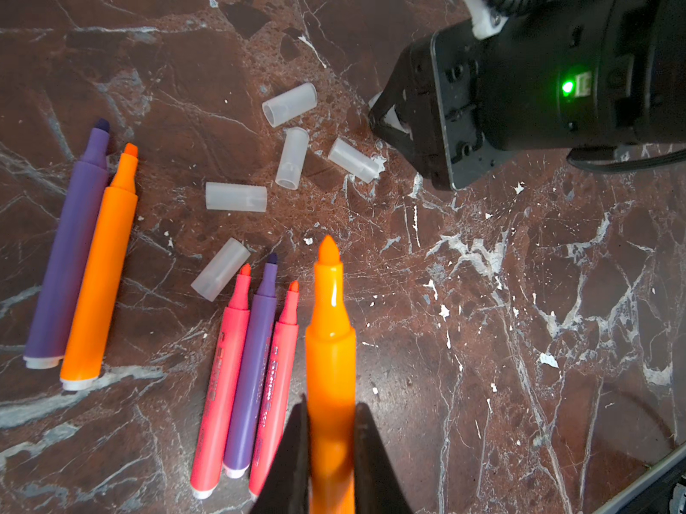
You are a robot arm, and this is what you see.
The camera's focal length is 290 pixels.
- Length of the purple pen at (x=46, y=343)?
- 127 millimetres.
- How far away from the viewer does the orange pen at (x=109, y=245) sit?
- 153 millimetres.
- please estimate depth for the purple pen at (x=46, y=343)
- 140 millimetres.
